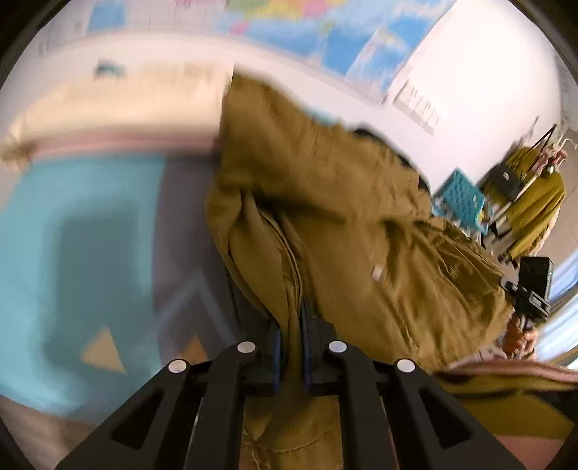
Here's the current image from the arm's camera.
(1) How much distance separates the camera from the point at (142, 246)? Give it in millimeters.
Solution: 167 mm, roughly.
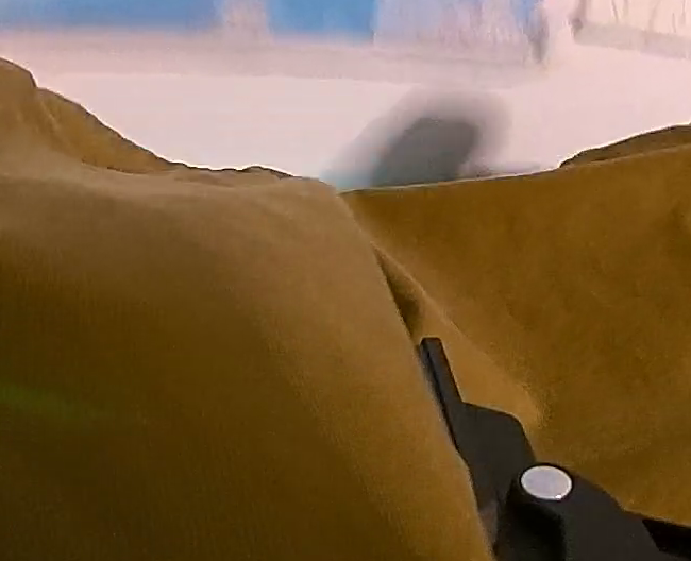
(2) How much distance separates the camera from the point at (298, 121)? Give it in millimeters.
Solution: 440 mm, roughly.
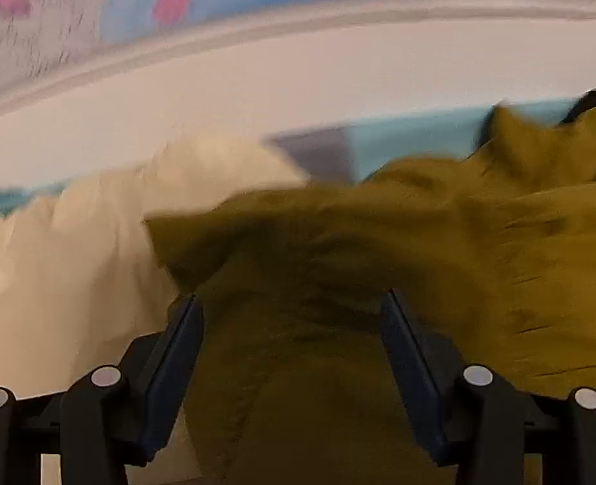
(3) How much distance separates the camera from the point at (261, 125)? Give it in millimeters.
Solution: 336 mm, roughly.
